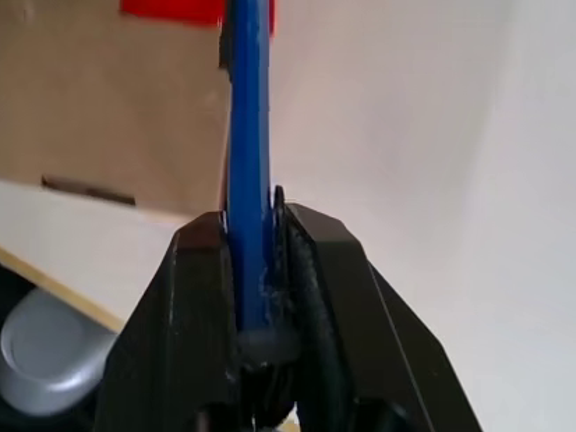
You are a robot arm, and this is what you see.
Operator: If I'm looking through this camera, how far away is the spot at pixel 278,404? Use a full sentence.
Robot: In this image, the depth of the spot at pixel 278,404 is roughly 7.3 cm.
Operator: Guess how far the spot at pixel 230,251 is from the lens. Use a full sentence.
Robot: The z-distance from the camera to the spot at pixel 230,251 is 8.1 cm.
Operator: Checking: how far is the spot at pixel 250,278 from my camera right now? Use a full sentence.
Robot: The spot at pixel 250,278 lies at roughly 7.8 cm from the camera.
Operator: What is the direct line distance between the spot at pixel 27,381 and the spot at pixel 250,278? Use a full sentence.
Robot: A string stretched from the spot at pixel 27,381 to the spot at pixel 250,278 would measure 37.9 cm.
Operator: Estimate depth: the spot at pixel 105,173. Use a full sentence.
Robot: The distance between the lens and the spot at pixel 105,173 is 16.6 cm.
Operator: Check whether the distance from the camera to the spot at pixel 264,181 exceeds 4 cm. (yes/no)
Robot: yes
